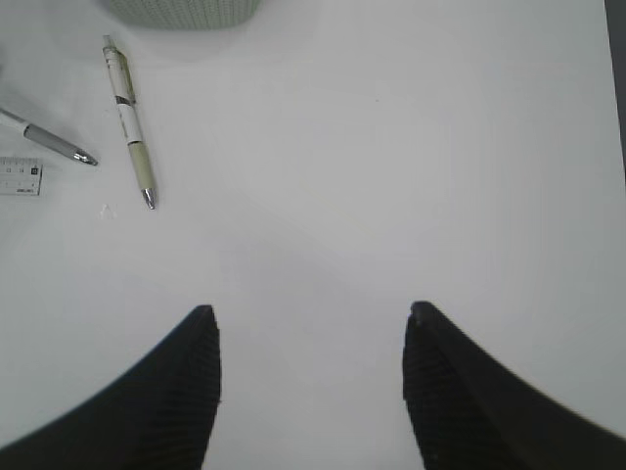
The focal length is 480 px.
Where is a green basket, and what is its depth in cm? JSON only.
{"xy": [168, 17], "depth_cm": 38.1}
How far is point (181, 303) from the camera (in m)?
0.38
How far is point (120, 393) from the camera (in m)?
0.08
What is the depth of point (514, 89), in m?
0.43
